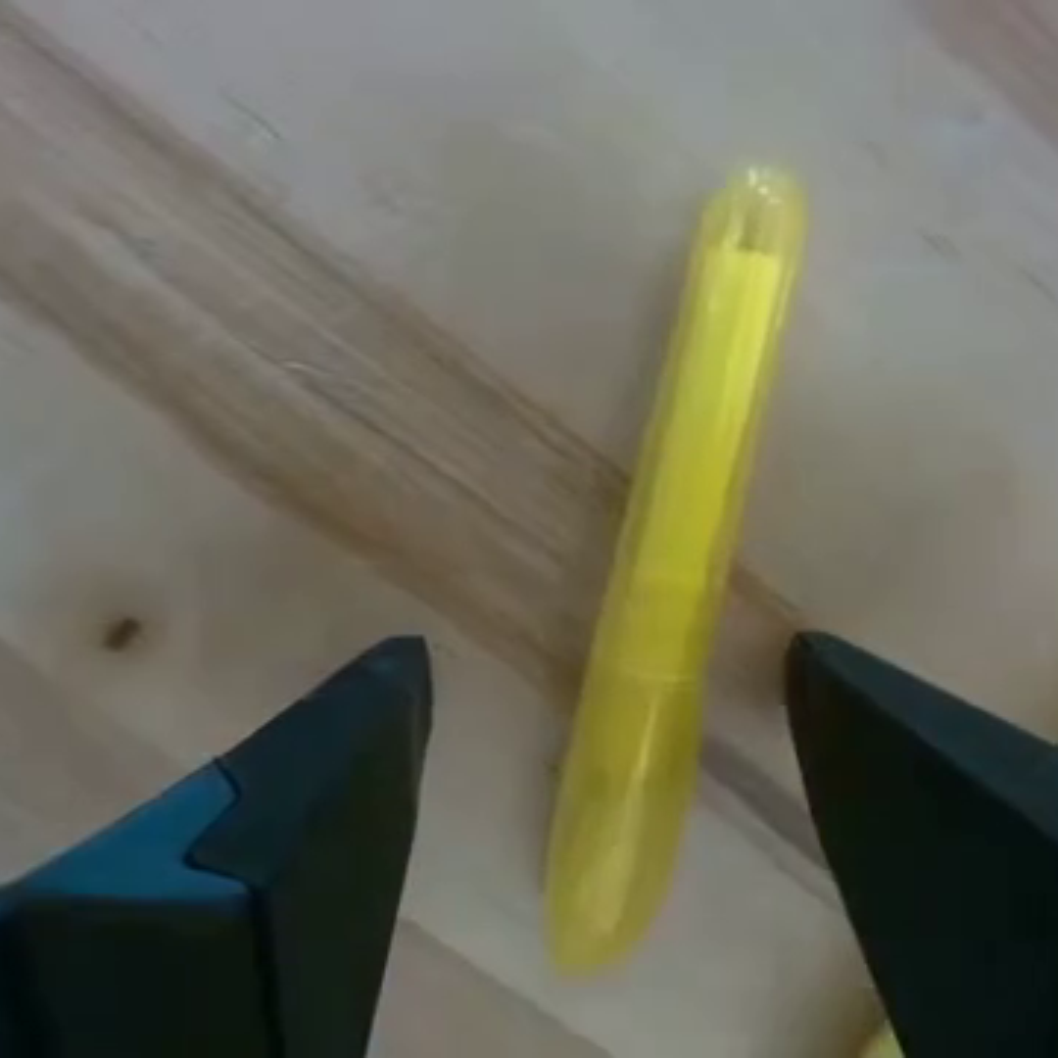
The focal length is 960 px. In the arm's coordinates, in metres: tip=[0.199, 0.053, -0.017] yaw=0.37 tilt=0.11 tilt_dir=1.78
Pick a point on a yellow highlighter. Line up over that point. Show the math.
Yellow highlighter: pixel (627, 794)
Spot straight below the gripper: (624, 683)
Offset right in the image ≈ 0.000 m
Offset up in the image ≈ -0.009 m
Image right, in the arm's axes = (cos(yaw), sin(yaw)) = (cos(0.37), sin(0.37)) = (0.932, 0.362)
Image up, in the arm's axes = (-sin(yaw), cos(yaw)) = (-0.362, 0.932)
Move = offset right × image right + offset up × image up = 0.000 × (0.932, 0.362) + (-0.009) × (-0.362, 0.932) = (0.003, -0.008) m
New position = tip + move = (0.199, 0.053) + (0.003, -0.008) = (0.202, 0.045) m
Length of the move = √(0.003² + (-0.008)²) = 0.009 m
Already lined up (within 0.02 m)? 0.009 < 0.02, so yes
